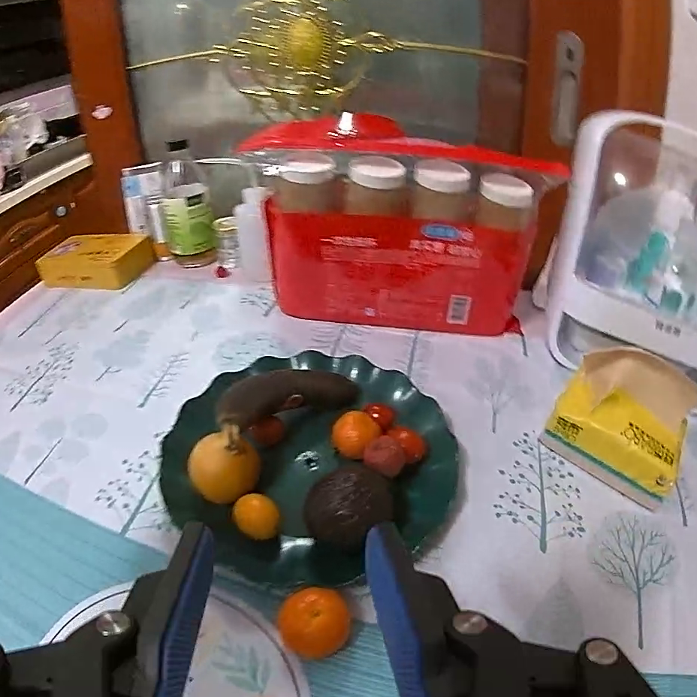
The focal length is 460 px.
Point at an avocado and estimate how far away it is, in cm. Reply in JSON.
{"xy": [348, 505], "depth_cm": 28.8}
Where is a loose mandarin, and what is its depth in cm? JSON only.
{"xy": [314, 622], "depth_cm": 25.5}
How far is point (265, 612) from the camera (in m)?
0.294
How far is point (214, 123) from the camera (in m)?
0.611
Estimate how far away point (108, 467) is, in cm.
39.3
